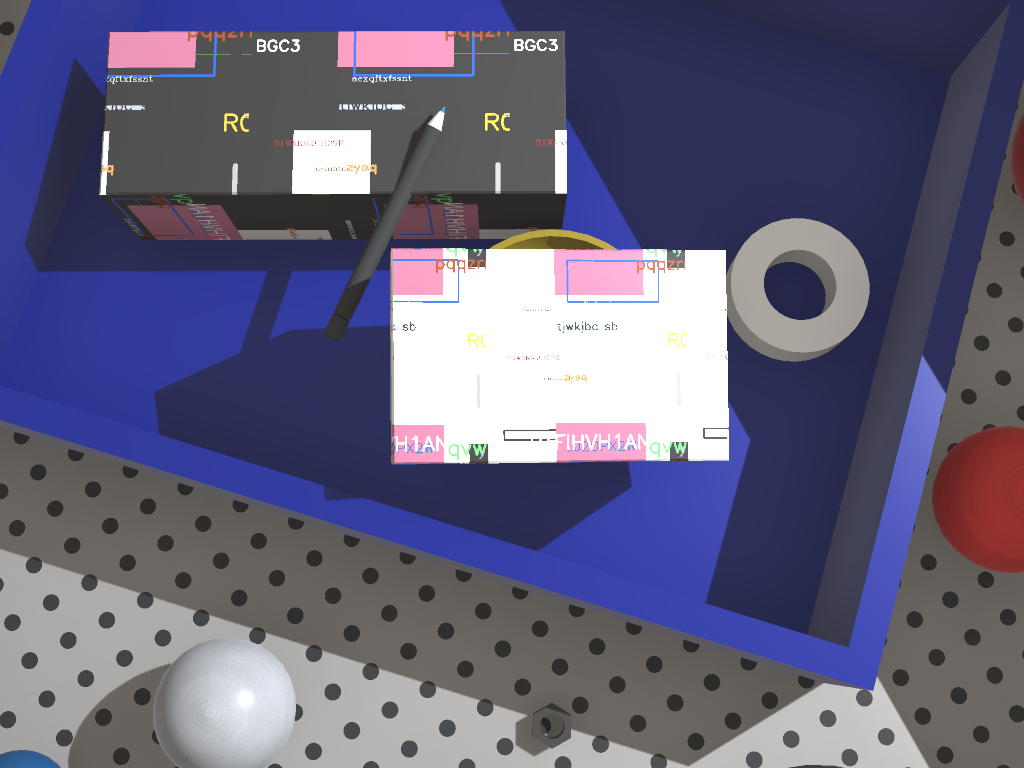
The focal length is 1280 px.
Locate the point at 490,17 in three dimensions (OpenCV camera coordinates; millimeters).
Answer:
(-10, -173, 607)

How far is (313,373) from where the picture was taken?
0.574m

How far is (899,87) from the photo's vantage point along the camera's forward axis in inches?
23.67

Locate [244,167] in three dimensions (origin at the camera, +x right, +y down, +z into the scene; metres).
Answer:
(-0.110, -0.089, 0.525)

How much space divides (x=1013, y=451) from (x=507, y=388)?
0.212 meters

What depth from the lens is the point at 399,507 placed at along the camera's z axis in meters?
0.562

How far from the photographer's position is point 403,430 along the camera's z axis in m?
0.466

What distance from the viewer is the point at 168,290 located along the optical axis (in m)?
0.580

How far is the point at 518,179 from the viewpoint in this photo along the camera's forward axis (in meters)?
0.525

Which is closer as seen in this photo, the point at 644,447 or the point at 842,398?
the point at 644,447

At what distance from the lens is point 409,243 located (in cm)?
58.5

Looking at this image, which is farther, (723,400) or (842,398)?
(842,398)

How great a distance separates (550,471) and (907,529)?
15.5cm

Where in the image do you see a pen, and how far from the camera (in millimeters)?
(385, 228), 523 millimeters

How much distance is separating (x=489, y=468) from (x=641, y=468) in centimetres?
6.7

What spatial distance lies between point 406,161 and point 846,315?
0.202 metres

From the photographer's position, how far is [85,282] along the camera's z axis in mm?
581

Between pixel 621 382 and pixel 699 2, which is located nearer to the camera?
pixel 621 382
